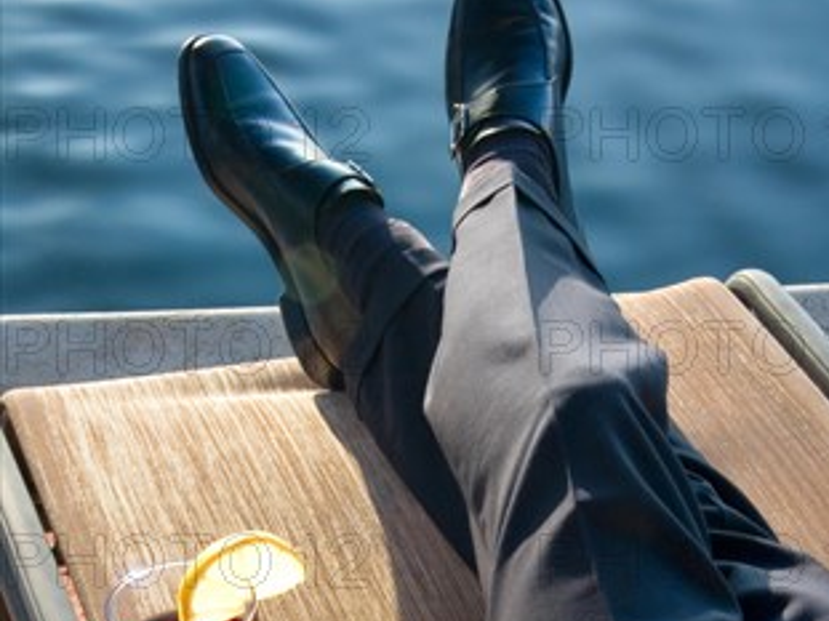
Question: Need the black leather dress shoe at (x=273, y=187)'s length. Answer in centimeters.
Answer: Looks like 25.9 centimeters.

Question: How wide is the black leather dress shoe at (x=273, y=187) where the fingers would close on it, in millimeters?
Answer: I'd put it at 92 millimeters.

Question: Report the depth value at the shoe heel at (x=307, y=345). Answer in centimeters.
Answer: About 204.4 centimeters from the camera.

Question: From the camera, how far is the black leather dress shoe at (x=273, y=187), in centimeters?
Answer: Roughly 213.5 centimeters from the viewpoint.

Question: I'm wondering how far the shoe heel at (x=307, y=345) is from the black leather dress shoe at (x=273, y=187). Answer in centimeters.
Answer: 15.0 centimeters or so.

